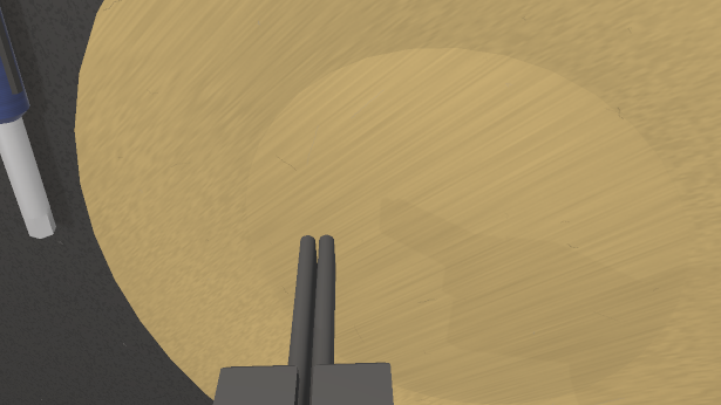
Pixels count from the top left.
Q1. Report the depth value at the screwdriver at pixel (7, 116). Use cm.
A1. approximately 17.2 cm

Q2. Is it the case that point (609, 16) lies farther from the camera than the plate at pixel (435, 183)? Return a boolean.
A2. false

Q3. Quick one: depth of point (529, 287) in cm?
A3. approximately 15.9 cm

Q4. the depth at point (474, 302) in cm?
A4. approximately 16.8 cm

